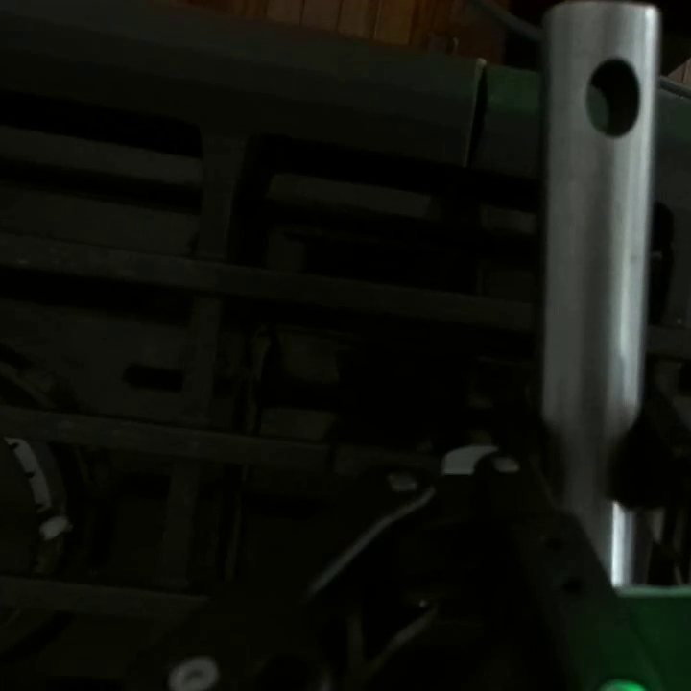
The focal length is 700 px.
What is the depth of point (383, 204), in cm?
25.4
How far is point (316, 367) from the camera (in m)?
0.27
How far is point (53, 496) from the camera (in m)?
0.25
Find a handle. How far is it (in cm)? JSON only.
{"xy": [598, 250], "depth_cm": 15.2}
